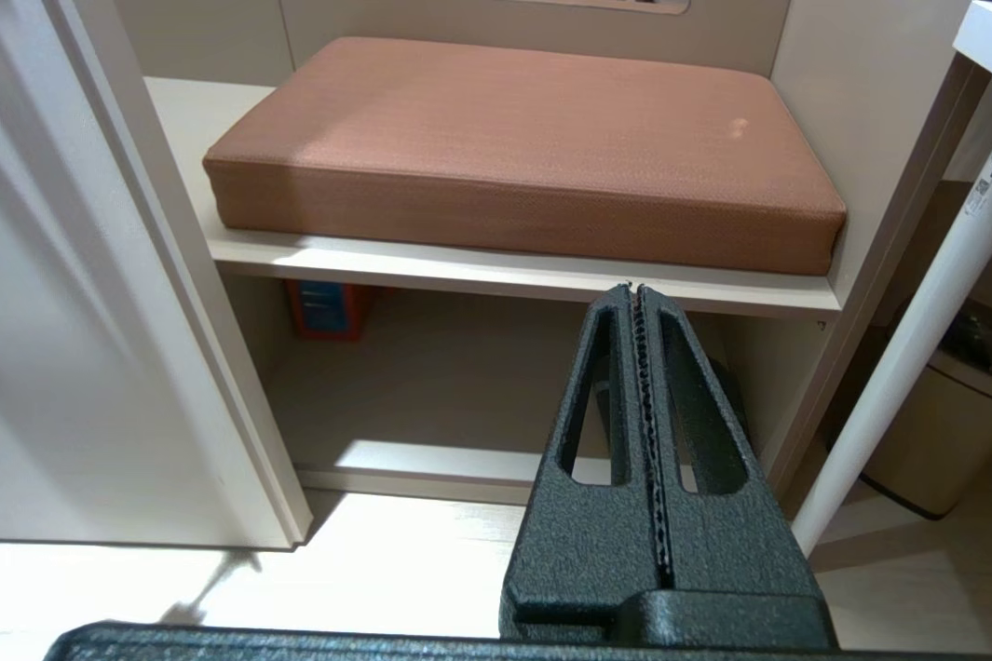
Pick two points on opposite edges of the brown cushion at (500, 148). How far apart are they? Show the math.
Physical span ≈ 67.6 cm
Endpoints: (233, 127), (826, 175)
Span in pixels = √((826 − 233)² + (175 − 127)²) = 595 px
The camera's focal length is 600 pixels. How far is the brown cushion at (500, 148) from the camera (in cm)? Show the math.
Distance = focal length × physical span ÷ span in pixels = 600 × 67.6 ÷ 595 = 68.2 cm
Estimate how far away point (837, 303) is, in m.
0.650
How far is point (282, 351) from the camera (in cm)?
101.6
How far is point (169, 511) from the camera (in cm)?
77.5
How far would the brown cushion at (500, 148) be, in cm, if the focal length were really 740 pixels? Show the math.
Distance = focal length × physical span ÷ span in pixels = 740 × 67.6 ÷ 595 = 84.1 cm
